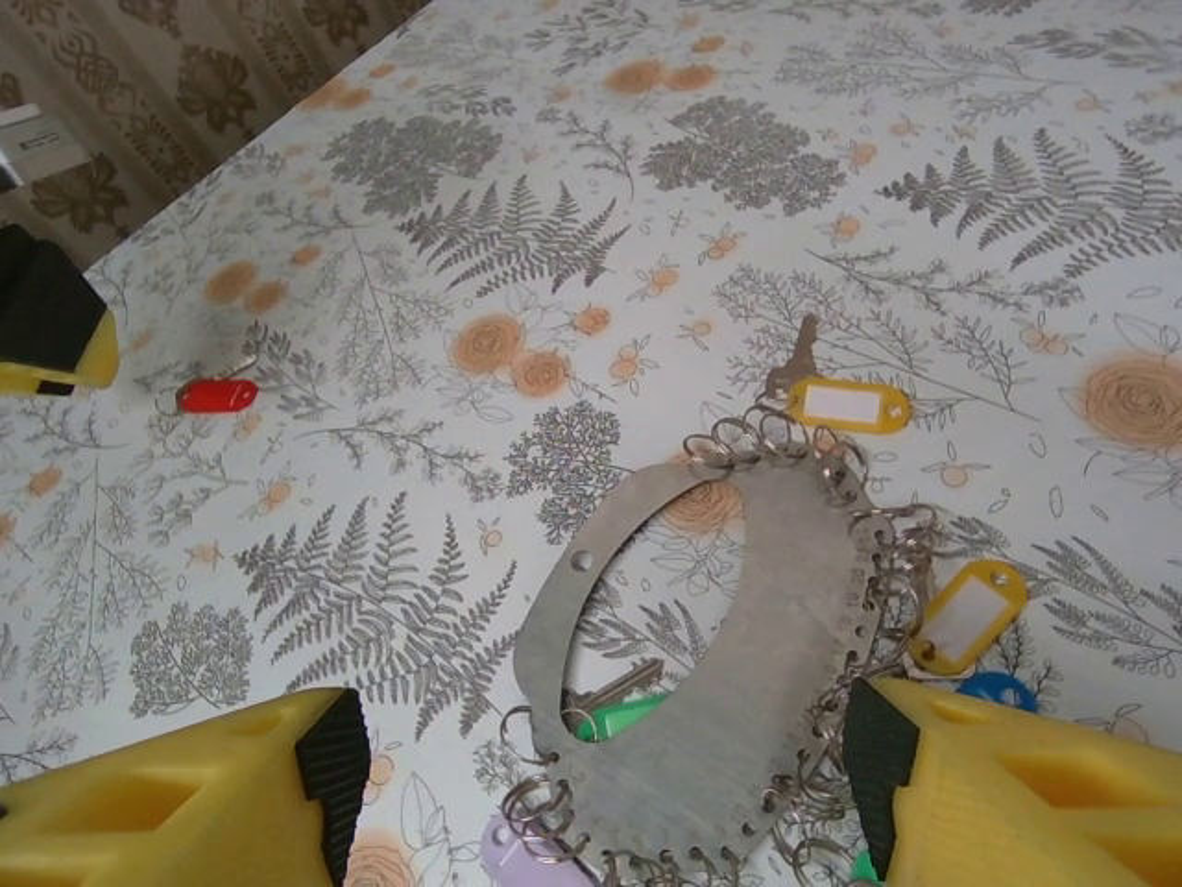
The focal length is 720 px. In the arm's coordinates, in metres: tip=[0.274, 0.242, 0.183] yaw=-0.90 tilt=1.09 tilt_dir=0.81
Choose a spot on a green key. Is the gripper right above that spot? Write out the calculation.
Green key: at (619, 710)
Where the gripper would land: (735, 864)
Gap right in the picture ≈ -0.036 m
Gap up in the picture ≈ 0.050 m
Picture right, in the arm's axes = (cos(yaw), sin(yaw)) = (cos(-0.90), sin(-0.90)) = (0.622, -0.783)
Picture up, in the arm's axes = (-sin(yaw), cos(yaw)) = (0.783, 0.622)
Move = gap right · picture right + gap up · picture up = -0.036 · (0.622, -0.783) + 0.050 · (0.783, 0.622) = (0.017, 0.059) m
New position = tip + move = (0.274, 0.242) + (0.017, 0.059) = (0.291, 0.301) m
Length of the move = √(0.017² + 0.059²) = 0.061 m
Lined up (within 0.02 m)? 0.061 ≥ 0.02, so no
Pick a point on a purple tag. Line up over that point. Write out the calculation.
Purple tag: at (508, 856)
Where the gripper would land: (735, 864)
Gap right in the picture ≈ -0.076 m
Gap up in the picture ≈ 0.005 m
Picture right, in the arm's axes = (cos(yaw), sin(yaw)) = (cos(-0.90), sin(-0.90)) = (0.622, -0.783)
Picture up, in the arm's axes = (-sin(yaw), cos(yaw)) = (0.783, 0.622)
Move = gap right · picture right + gap up · picture up = -0.076 · (0.622, -0.783) + 0.005 · (0.783, 0.622) = (-0.043, 0.063) m
New position = tip + move = (0.274, 0.242) + (-0.043, 0.063) = (0.231, 0.305) m
Length of the move = √((-0.043)² + 0.063²) = 0.076 m
Lined up to begin with (within 0.02 m)? 0.076 ≥ 0.02, so no
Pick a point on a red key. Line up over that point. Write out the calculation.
Red key: at (218, 392)
Where the gripper would land: (735, 864)
Gap right in the picture ≈ -0.262 m
Gap up in the picture ≈ 0.242 m
Picture right, in the arm's axes = (cos(yaw), sin(yaw)) = (cos(-0.90), sin(-0.90)) = (0.622, -0.783)
Picture up, in the arm's axes = (-sin(yaw), cos(yaw)) = (0.783, 0.622)
Move = gap right · picture right + gap up · picture up = -0.262 · (0.622, -0.783) + 0.242 · (0.783, 0.622) = (0.027, 0.356) m
New position = tip + move = (0.274, 0.242) + (0.027, 0.356) = (0.301, 0.598) m
Length of the move = √(0.027² + 0.356²) = 0.357 m
Lined up to begin with (within 0.02 m)? 0.357 ≥ 0.02, so no
